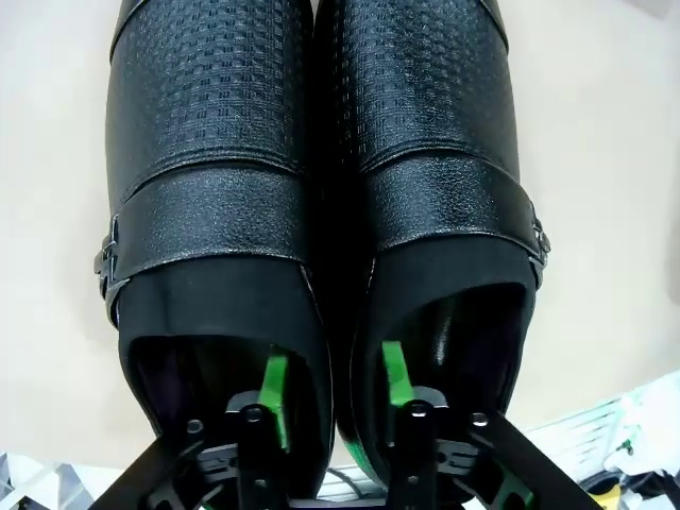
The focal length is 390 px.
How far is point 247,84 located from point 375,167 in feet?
0.147

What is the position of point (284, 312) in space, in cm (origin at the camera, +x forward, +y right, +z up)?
(9.4, -1.4, -1.3)

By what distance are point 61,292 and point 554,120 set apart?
29.0 centimetres

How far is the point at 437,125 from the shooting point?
4.15 inches

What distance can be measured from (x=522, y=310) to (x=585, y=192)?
14.2 centimetres

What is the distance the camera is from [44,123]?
14.2cm

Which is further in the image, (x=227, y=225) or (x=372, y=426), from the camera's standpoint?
(x=372, y=426)

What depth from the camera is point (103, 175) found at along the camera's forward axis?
158 mm

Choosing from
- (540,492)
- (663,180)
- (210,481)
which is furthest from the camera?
(663,180)

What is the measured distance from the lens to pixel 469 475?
0.303ft

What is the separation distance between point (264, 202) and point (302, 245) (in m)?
0.015

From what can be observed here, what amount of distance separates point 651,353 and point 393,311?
1.113ft

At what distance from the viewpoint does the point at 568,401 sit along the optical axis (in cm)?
26.5

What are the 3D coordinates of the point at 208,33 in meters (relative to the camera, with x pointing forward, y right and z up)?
(0.100, -0.040, 0.070)

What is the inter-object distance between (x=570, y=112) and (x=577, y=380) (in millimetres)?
206

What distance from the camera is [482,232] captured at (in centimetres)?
9.9

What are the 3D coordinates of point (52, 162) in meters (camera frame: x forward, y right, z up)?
(0.150, -0.143, 0.049)

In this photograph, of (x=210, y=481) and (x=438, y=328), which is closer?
(x=210, y=481)

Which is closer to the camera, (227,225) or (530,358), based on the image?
(227,225)

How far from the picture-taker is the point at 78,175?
6.11 inches

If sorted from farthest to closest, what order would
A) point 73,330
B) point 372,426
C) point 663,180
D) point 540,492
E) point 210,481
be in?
1. point 663,180
2. point 73,330
3. point 372,426
4. point 210,481
5. point 540,492

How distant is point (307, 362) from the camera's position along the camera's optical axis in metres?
0.100

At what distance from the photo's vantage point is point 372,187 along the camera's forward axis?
10.7 centimetres
